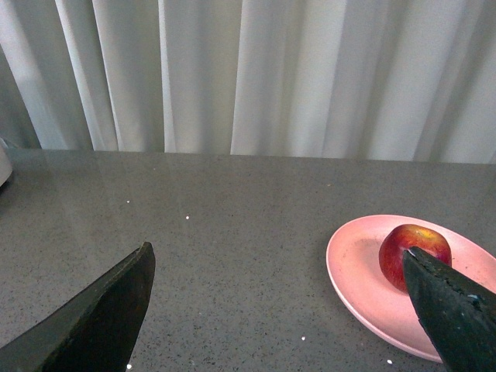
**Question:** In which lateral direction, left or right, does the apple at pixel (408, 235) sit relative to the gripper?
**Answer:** right

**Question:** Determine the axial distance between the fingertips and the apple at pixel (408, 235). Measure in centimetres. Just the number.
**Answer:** 20.7

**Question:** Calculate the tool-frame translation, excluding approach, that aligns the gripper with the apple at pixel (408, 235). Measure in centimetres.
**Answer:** right by 18.1 and down by 15.7

